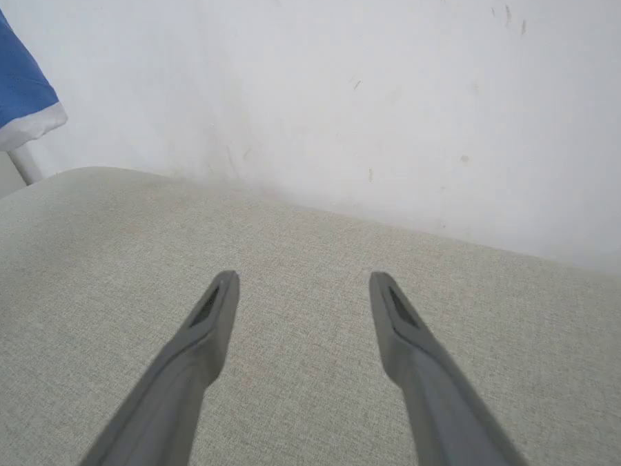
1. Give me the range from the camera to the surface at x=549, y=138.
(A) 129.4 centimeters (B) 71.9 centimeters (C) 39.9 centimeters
C
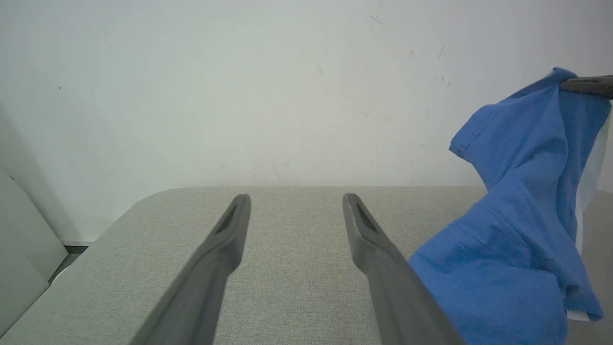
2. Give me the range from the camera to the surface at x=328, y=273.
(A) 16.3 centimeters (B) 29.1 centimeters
B
